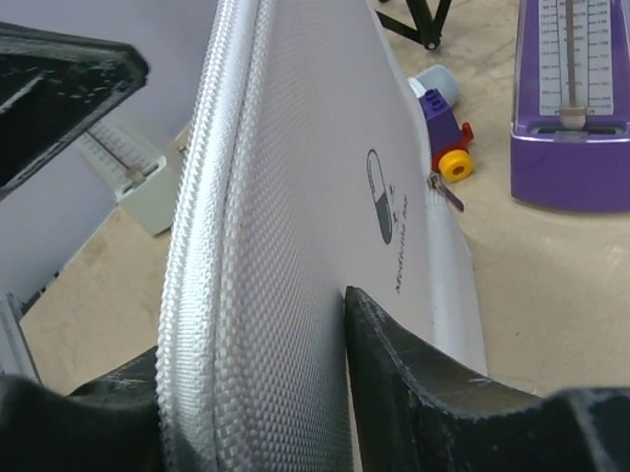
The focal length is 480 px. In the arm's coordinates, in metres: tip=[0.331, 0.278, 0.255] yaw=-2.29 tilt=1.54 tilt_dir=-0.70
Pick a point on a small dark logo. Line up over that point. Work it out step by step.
Small dark logo: at (372, 160)
Spot straight below the gripper: (475, 455)
Offset right in the image ~ 0.025 m (as if seen from straight overhead; perspective puts the point's pixel left of the landing spot)
Offset up in the image ~ 0.062 m
Image right, in the arm's axes = (cos(yaw), sin(yaw)) = (cos(-2.29), sin(-2.29)) = (-0.659, -0.752)
Image up, in the arm's axes = (-sin(yaw), cos(yaw)) = (0.752, -0.659)
Move = offset right * image right + offset up * image up = 0.025 * (-0.659, -0.752) + 0.062 * (0.752, -0.659) = (0.030, -0.060) m
Goal = tip + move = (0.331, 0.278) + (0.030, -0.060) = (0.361, 0.218) m
Distance to move = sqrt(0.030**2 + (-0.060)**2) = 0.067 m
Lined up to begin with (within 0.02 m)? 0.067 >= 0.02, so no
